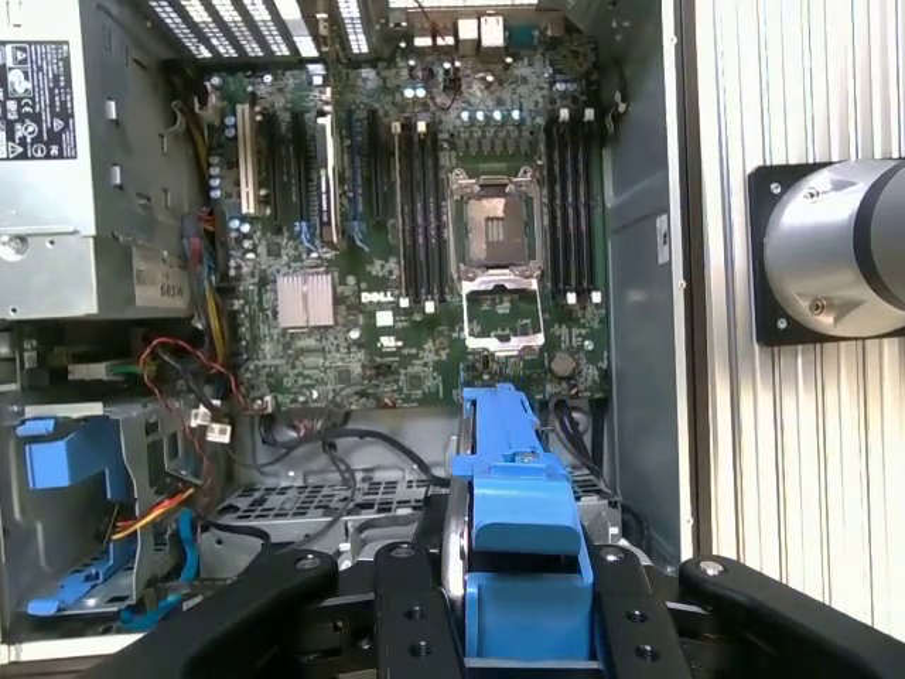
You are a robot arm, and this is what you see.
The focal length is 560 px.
Query: Determine whether the motherboard is narrower than 50 cm. (yes/no)
Result: Yes.
Query: which one is more distant the grey power supply or the motherboard
Result: The motherboard.
